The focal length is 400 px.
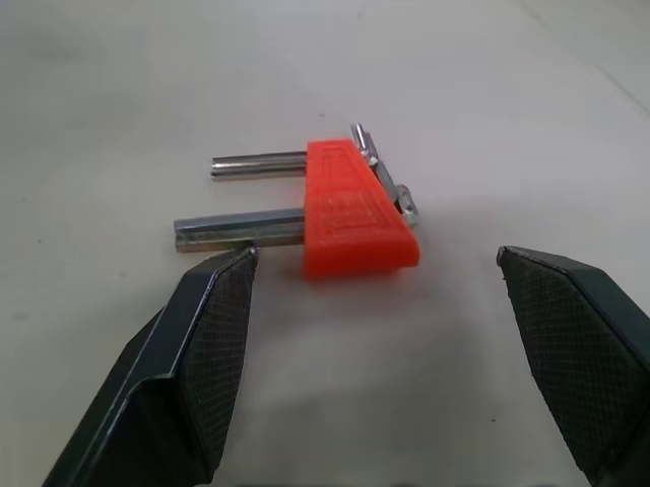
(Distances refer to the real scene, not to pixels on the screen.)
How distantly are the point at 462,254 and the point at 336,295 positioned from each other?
4.2 cm

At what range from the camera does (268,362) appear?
0.095 metres

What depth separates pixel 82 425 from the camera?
0.173 ft

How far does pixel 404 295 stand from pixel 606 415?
0.054m

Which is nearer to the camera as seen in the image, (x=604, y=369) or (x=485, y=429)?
(x=604, y=369)

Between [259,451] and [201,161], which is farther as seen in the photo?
[201,161]

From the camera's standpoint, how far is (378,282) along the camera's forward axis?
11.2 centimetres

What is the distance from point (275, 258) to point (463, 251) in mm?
56

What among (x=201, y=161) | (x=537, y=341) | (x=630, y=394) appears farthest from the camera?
(x=201, y=161)

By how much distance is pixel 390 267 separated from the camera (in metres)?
0.105

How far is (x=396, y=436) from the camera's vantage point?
88mm

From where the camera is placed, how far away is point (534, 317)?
0.277 feet

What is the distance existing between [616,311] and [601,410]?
0.016 m

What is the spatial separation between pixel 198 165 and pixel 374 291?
0.231 feet

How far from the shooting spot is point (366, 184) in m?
0.115

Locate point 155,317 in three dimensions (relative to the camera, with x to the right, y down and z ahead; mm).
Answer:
(-27, 12, 66)

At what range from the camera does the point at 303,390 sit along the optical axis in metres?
0.092

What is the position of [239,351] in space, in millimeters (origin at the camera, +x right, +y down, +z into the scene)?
(-17, 23, 84)

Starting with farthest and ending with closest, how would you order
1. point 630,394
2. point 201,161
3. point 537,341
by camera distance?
1. point 201,161
2. point 537,341
3. point 630,394

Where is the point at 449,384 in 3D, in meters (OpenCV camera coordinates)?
(0.031, 0.034, 0.095)

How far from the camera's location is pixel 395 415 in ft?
0.298

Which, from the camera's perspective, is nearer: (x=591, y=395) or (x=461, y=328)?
(x=591, y=395)

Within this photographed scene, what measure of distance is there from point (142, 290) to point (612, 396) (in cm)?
10.1
